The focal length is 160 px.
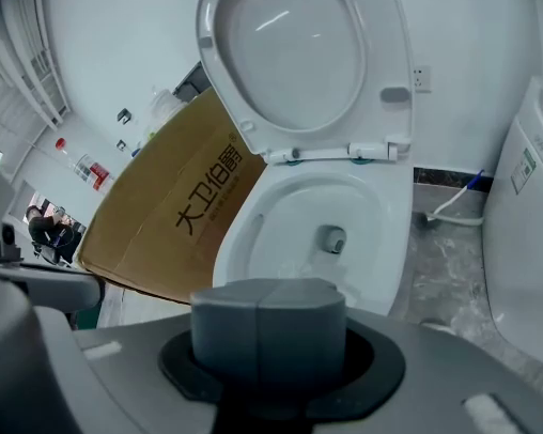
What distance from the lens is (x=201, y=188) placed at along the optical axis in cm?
49.7

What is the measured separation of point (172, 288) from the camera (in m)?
0.451

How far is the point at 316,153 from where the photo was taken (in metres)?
0.331

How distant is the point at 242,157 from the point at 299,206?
0.322 metres

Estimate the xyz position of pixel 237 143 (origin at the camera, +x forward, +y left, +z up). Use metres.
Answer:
(0.575, 0.128, 0.274)

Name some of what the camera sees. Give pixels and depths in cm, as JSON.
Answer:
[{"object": "bowl", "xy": [400, 227], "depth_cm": 19.1}]

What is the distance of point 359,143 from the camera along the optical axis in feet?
0.831

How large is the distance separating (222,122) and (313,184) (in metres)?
0.394

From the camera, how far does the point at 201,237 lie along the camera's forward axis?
0.515 meters

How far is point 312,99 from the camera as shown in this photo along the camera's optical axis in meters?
0.242

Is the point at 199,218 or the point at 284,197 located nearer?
the point at 284,197

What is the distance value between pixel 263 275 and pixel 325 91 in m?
0.399

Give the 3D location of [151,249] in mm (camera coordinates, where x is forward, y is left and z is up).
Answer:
(398, 343, -88)

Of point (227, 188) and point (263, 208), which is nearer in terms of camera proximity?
point (263, 208)

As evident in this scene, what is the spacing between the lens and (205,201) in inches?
20.24

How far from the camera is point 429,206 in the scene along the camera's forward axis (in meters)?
0.478

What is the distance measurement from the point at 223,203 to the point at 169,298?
0.374 metres

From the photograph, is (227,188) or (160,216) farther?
(227,188)
